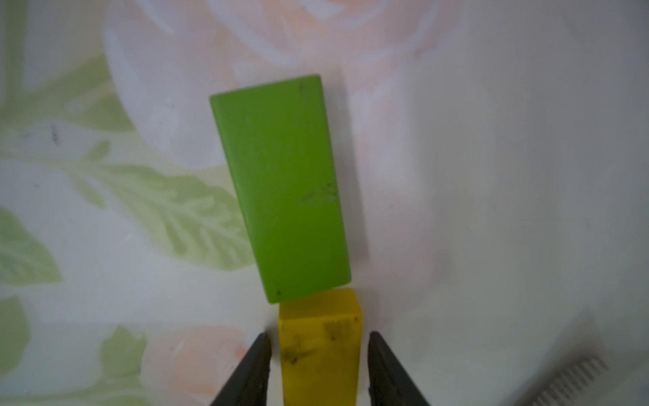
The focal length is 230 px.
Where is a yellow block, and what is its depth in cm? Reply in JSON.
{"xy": [320, 351], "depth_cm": 8.5}
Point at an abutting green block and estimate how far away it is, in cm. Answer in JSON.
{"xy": [281, 189], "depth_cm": 7.1}
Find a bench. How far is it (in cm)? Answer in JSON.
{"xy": [491, 176], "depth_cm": 9.2}
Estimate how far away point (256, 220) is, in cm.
7.2
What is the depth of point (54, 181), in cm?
7.5
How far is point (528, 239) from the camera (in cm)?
10.3
